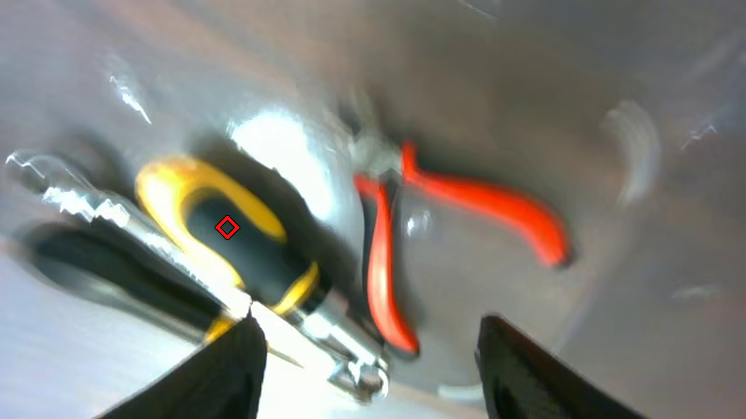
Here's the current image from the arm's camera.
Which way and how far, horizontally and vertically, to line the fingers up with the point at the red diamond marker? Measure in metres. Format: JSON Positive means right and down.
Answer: {"right_m": -0.051, "down_m": -0.009}
